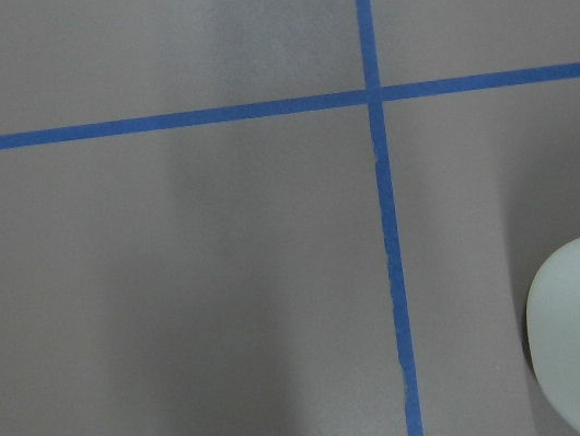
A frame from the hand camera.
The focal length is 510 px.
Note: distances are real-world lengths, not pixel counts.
- Any idea how far the spot at <555, 357> is from the spot at <83, 79>?
- 13.7 inches
- Give me the range from the camera to the spot at <159, 393>.
- 13.4 inches
- Give an estimate of the distance between the spot at <543, 71> and the spot at <159, 393>.
- 13.2 inches
- Report the depth value at the spot at <6, 319>.
- 13.7 inches
- The spot at <555, 357> vs the spot at <219, 397>, which is nearer the lens?
- The spot at <555, 357>
- If you stretched a string from the spot at <361, 360> straight to the spot at <6, 319>, how long would it be?
- 9.6 inches
- Tell me the distance between the camera and the spot at <543, 71>.
- 13.4 inches
- Along the viewing direction, how far away is the spot at <83, 79>?
- 14.0 inches
